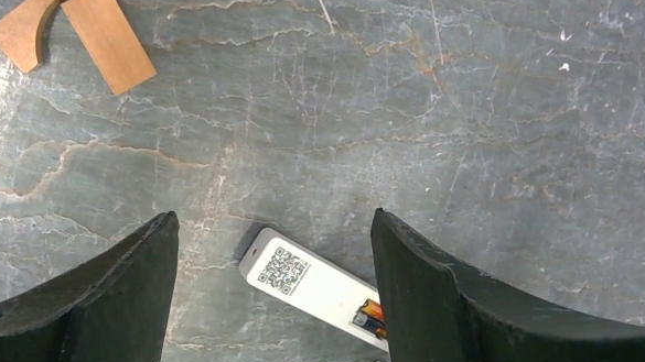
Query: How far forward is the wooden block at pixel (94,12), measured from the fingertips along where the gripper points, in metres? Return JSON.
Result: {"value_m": 0.123}
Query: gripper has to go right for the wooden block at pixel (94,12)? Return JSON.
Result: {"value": false}
